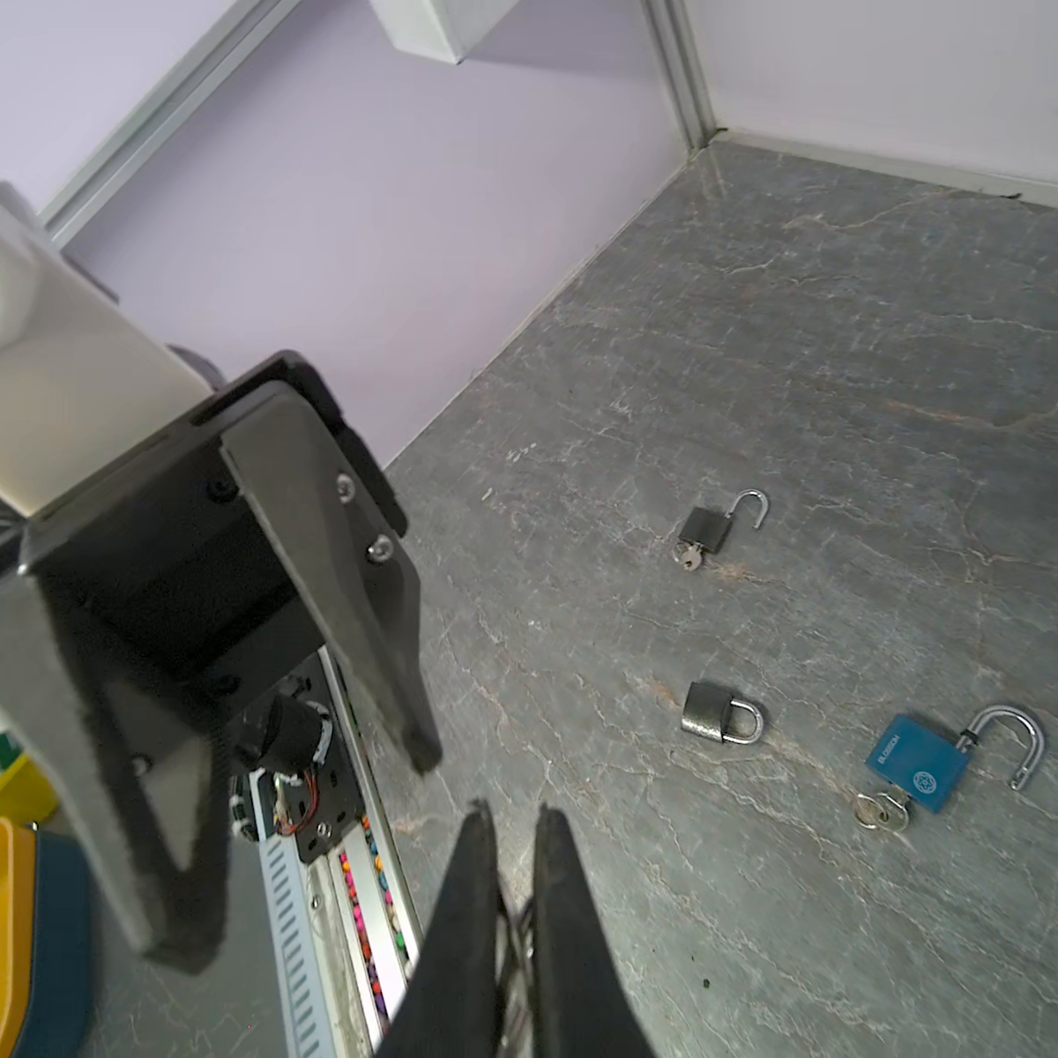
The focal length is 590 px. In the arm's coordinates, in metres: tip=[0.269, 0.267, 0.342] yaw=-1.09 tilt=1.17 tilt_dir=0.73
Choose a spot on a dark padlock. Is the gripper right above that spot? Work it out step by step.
Dark padlock: at (707, 707)
Going straight down, the gripper lands at: (806, 936)
Offset right in the picture ≈ -0.027 m
Offset up in the picture ≈ 0.121 m
Picture right, in the arm's axes = (cos(yaw), sin(yaw)) = (cos(-1.09), sin(-1.09)) = (0.462, -0.887)
Picture up, in the arm's axes = (-sin(yaw), cos(yaw)) = (0.887, 0.462)
Move = offset right × picture right + offset up × picture up = -0.027 × (0.462, -0.887) + 0.121 × (0.887, 0.462) = (0.095, 0.080) m
Goal = tip + move = (0.269, 0.267) + (0.095, 0.080) = (0.364, 0.347) m
Distance to move = √(0.095² + 0.080²) = 0.124 m
Lined up (within 0.02 m)? 0.124 ≥ 0.02, so no
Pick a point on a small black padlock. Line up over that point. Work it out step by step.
Small black padlock: at (707, 526)
Going straight down, the gripper lands at: (806, 936)
Offset right in the picture ≈ 0.000 m
Offset up in the picture ≈ 0.253 m
Picture right, in the arm's axes = (cos(yaw), sin(yaw)) = (cos(-1.09), sin(-1.09)) = (0.462, -0.887)
Picture up, in the arm's axes = (-sin(yaw), cos(yaw)) = (0.887, 0.462)
Move = offset right × picture right + offset up × picture up = 0.000 × (0.462, -0.887) + 0.253 × (0.887, 0.462) = (0.224, 0.117) m
Goal = tip + move = (0.269, 0.267) + (0.224, 0.117) = (0.493, 0.384) m
Distance to move = √(0.224² + 0.117²) = 0.253 m
Lined up to begin with (within 0.02 m)? 0.253 ≥ 0.02, so no
